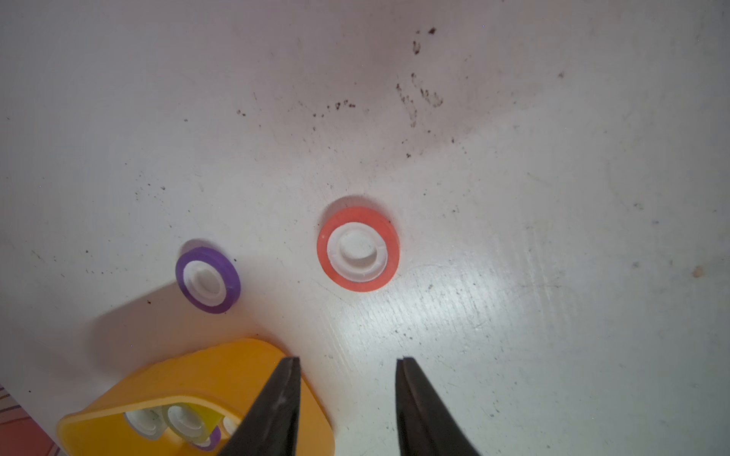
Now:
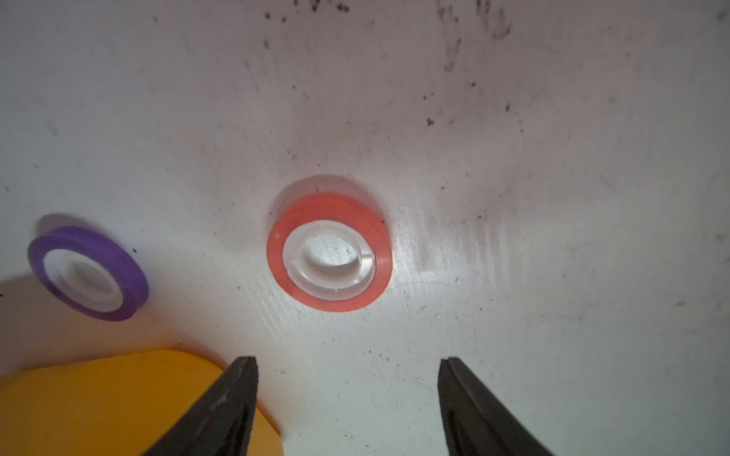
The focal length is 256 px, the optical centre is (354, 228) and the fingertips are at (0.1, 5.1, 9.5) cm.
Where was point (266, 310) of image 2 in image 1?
[317, 299]
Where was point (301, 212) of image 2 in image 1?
[337, 219]
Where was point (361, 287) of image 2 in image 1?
[380, 269]
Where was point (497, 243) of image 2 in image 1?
[471, 229]
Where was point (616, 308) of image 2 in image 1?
[583, 274]
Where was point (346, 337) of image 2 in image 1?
[376, 318]
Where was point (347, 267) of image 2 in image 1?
[369, 257]
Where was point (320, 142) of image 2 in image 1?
[346, 176]
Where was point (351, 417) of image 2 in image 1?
[390, 404]
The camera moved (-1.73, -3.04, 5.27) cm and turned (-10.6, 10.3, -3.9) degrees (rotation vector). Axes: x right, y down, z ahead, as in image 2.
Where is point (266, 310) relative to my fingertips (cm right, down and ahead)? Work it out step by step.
Same point in image 1: (317, 299)
Lens distortion: small
With the camera's turn undone = (317, 299) rotated by (10.6, -10.3, 3.9) degrees = (267, 248)
Parallax in y = 248 − 310 = -62 px
Pixels from centre = 248 − 228 = 20 px
Depth = (focal length × move down − pixels from centre × move ahead) ÷ parallax = (256 × (-3.04) − 20 × 5.27) ÷ (-62) = (-778.24 − 105.4) ÷ (-62) = -883.64 ÷ (-62) = 14.3 cm
Right of the camera ≈ -4.9 cm
Down from the camera ≈ 4.3 cm
Offset = (right, down, depth) − fingertips = (-4.9, 4.3, 14.3) − (0.1, 5.1, 9.5) = (-5.0, -0.8, 4.8) cm
If I closed now, would that point be between the fingertips? no
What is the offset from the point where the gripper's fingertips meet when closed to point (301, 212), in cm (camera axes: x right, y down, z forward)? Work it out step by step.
Same point in image 1: (337, 219)
Lens distortion: small
With the camera's turn undone = (337, 219) rotated by (10.6, -10.3, 3.9) degrees = (291, 167)
Parallax in y = 167 − 212 = -45 px
Pixels from centre = 167 − 228 = -61 px
Depth = (focal length × move down − pixels from centre × move ahead) ÷ parallax = (256 × (-3.04) − (-61) × 5.27) ÷ (-45) = (-778.24 − (-321.47)) ÷ (-45) = -456.77 ÷ (-45) = 10.2 cm
Right of the camera = (x − centre x) × depth ÷ focal length = (301 − 354) × 10.2 ÷ 256 = -2.1 cm
Down from the camera = (y − centre y) × depth ÷ focal length = (212 − 228) × 10.2 ÷ 256 = -0.6 cm
Offset = (right, down, depth) − fingertips = (-2.1, -0.6, 10.2) − (0.1, 5.1, 9.5) = (-2.2, -5.7, 0.7) cm
If I closed now, would that point be between the fingertips? no
